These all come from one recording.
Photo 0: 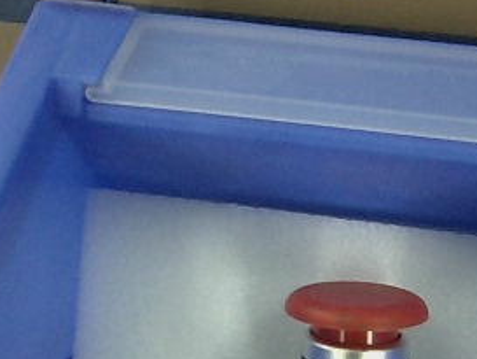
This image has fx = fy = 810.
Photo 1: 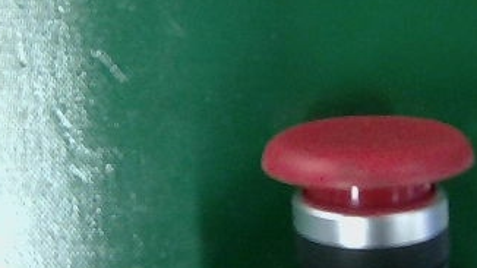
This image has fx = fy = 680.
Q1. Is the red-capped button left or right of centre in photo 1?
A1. Right.

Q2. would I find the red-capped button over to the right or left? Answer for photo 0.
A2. Right.

